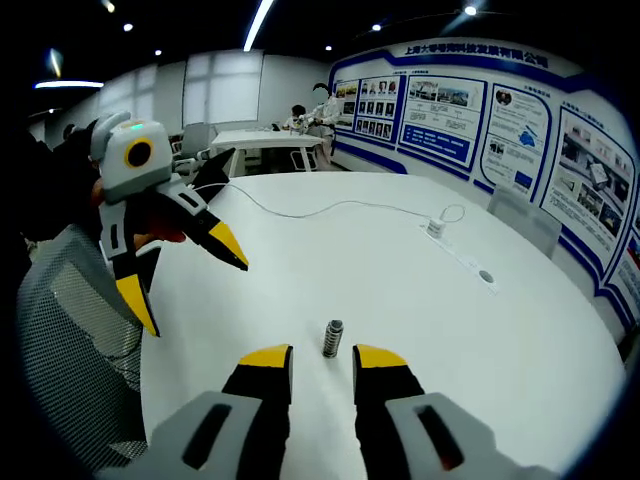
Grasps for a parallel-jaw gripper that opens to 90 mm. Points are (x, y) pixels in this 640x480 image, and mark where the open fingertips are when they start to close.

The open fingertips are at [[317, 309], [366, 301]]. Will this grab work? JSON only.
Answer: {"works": false, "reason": "misses"}

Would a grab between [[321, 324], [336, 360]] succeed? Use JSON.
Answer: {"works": true}

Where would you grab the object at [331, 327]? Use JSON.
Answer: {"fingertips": [[301, 344], [359, 336]]}

